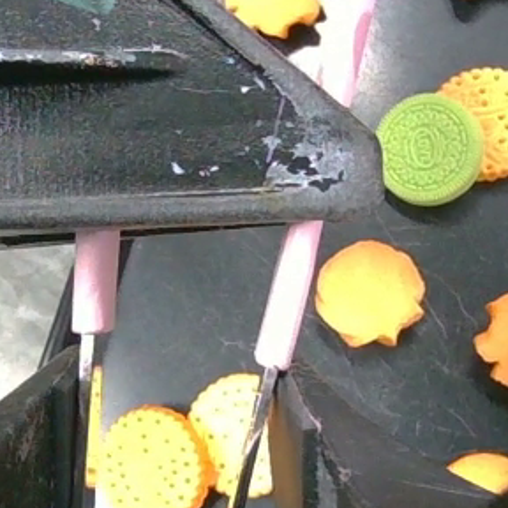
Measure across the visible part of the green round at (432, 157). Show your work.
Real size ≈ 4.5 cm
Edge pixels: (423, 95), (439, 205)
Size in the image = √((439 - 423)² + (205 - 95)²) = 111 px
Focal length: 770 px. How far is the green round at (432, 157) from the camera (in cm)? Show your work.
Distance = focal length · real size / size in the image = 770 · 4.5 / 111 = 31.2 cm
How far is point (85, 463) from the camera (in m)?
0.131
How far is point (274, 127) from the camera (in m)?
0.112
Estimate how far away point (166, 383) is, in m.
0.324
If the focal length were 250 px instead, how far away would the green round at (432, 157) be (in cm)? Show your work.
Distance = focal length · real size / size in the image = 250 · 4.5 / 111 = 10.1 cm
